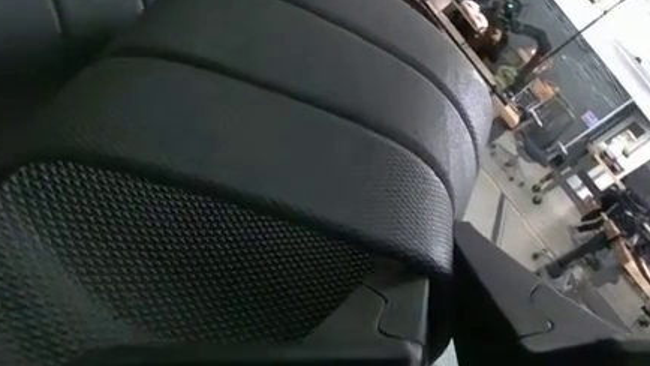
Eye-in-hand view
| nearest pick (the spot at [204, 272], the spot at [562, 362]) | the spot at [562, 362] |
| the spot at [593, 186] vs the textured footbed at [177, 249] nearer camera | the textured footbed at [177, 249] |
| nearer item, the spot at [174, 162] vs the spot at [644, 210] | the spot at [174, 162] |
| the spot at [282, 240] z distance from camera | 0.09 meters |
